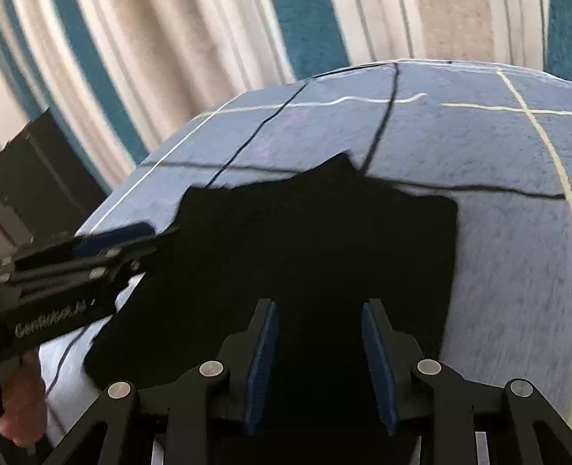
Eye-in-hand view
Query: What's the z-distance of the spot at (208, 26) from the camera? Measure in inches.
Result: Roughly 20.3 inches
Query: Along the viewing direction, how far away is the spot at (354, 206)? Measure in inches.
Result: Roughly 7.5 inches
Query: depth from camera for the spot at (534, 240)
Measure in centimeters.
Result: Roughly 14.2 centimeters
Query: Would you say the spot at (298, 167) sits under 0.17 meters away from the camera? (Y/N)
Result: N
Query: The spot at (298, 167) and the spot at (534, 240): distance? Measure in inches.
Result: Roughly 8.0 inches
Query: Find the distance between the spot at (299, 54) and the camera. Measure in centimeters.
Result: Roughly 49.9 centimeters
